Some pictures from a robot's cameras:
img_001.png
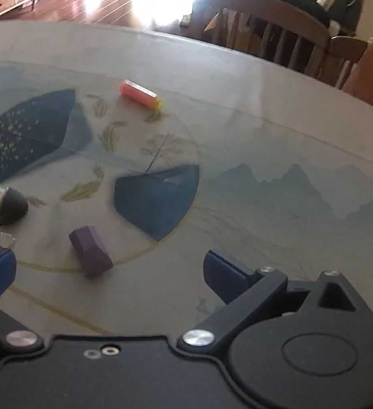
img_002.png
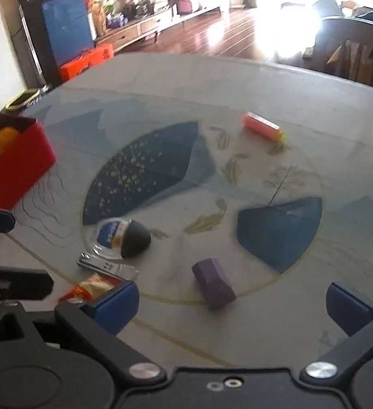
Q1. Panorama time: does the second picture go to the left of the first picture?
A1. yes

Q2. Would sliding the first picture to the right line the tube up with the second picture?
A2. yes

